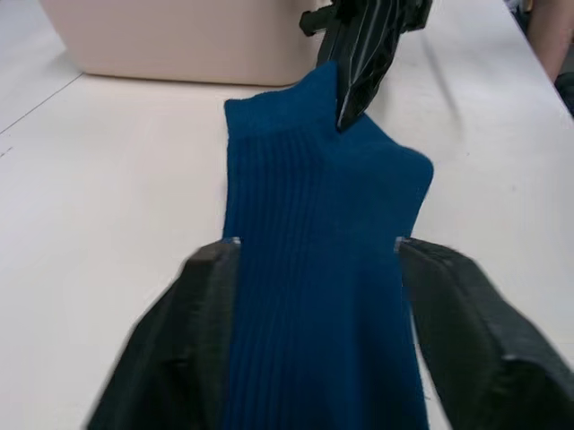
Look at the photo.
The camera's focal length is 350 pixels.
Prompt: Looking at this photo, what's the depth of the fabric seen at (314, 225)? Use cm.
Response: From the lens, the fabric seen at (314, 225) is about 11.7 cm away.

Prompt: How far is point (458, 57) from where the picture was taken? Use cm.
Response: The depth of point (458, 57) is 31.0 cm.

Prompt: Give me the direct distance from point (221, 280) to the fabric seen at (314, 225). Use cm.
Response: The estimated distance from the fabric seen at (314, 225) to point (221, 280) is 5.3 cm.

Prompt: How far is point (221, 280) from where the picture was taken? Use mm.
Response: From the viewpoint of this photo, point (221, 280) is 70 mm away.

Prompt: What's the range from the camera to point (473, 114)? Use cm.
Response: Relative to the camera, point (473, 114) sits at a depth of 24.4 cm.

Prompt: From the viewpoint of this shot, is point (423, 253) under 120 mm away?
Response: yes

